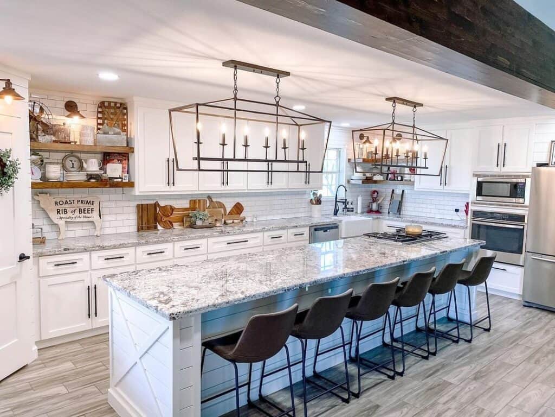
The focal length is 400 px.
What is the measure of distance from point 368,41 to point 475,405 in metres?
2.60

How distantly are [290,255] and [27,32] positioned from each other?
239cm

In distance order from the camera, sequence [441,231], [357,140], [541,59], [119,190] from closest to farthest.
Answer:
[541,59]
[119,190]
[441,231]
[357,140]

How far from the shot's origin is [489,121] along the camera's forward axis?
548cm

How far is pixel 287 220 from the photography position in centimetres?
579

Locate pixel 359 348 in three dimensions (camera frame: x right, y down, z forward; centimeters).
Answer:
(75, 127, 365)

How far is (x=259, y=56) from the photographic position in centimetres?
270

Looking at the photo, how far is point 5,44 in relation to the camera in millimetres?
2521

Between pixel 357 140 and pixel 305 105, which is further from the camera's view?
pixel 357 140

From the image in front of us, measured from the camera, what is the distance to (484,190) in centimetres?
548

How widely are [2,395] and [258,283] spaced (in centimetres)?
209

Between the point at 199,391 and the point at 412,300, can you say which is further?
the point at 412,300

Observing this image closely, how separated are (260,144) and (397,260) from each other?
8.91ft

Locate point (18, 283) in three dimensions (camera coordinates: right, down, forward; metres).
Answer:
(-2.08, 0.60, 3.21)

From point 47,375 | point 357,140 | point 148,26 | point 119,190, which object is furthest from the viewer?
point 357,140

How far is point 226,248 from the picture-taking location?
4.78 m

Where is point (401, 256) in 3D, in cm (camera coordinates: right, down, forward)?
(107, 41, 346)

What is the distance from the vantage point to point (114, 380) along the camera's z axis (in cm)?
274

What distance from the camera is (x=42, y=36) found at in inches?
92.3

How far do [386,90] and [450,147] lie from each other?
285cm

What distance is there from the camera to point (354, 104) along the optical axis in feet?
14.6

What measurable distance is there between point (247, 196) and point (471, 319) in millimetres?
3165
